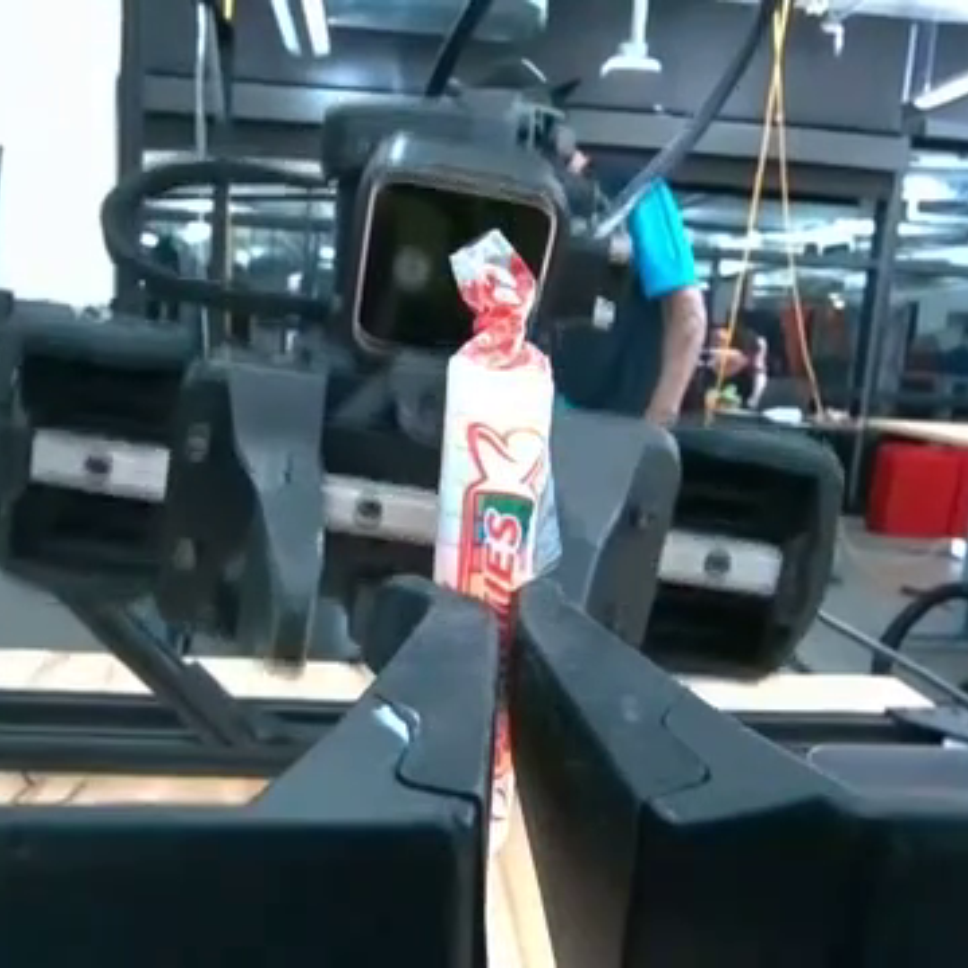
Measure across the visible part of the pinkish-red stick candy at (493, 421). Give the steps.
Physical size: about 1.4 cm
Endpoints: (444, 419), (549, 424)
Size in the image = sqrt((549 - 444)^2 + (424 - 419)^2) = 105 px
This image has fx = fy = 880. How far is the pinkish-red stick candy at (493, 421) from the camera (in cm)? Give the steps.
Distance = focal length * physical size / size in the image = 880 * 1.4 / 105 = 11.7 cm
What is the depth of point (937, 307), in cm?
438.4
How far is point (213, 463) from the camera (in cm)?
17.7
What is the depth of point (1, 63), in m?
3.15
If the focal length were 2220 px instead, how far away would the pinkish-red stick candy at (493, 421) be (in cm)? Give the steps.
Distance = focal length * physical size / size in the image = 2220 * 1.4 / 105 = 29.6 cm
